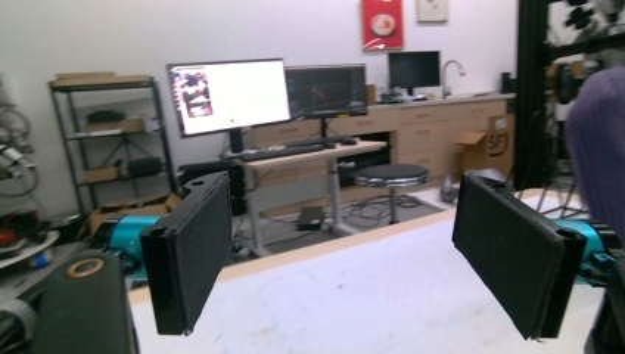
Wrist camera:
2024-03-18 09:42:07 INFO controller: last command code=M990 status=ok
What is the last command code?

The last command code is M990.

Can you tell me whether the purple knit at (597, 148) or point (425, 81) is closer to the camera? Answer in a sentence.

For the purple knit at (597, 148) versus point (425, 81), closer to the camera is the purple knit at (597, 148).

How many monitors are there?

There are three monitors.

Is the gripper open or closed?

It is open.

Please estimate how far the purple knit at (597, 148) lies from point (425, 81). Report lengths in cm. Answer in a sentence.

The Euclidean distance from the purple knit at (597, 148) to point (425, 81) measures 329.7 centimeters.

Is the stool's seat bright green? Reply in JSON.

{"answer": "no"}

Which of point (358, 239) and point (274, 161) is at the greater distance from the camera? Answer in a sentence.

From the camera's viewpoint, the farther of point (358, 239) and point (274, 161) is point (274, 161).

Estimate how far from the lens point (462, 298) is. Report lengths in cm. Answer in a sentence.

Point (462, 298) is at a depth of 34.2 centimeters.

